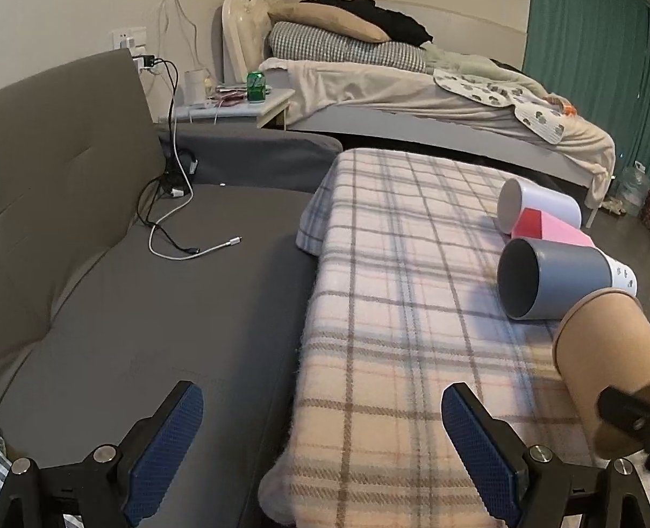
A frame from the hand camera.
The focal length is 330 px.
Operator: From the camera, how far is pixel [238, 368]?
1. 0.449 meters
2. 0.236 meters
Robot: 1.
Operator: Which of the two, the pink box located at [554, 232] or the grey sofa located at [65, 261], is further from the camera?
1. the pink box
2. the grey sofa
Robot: 2.
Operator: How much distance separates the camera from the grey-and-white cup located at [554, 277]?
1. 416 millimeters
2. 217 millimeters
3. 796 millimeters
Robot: 2.
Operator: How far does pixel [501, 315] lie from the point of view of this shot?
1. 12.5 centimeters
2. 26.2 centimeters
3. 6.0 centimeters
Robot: 2.
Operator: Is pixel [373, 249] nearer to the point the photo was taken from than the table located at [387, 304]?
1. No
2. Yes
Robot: 1.
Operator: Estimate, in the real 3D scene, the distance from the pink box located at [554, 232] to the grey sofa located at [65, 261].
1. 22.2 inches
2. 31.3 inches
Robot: 2.
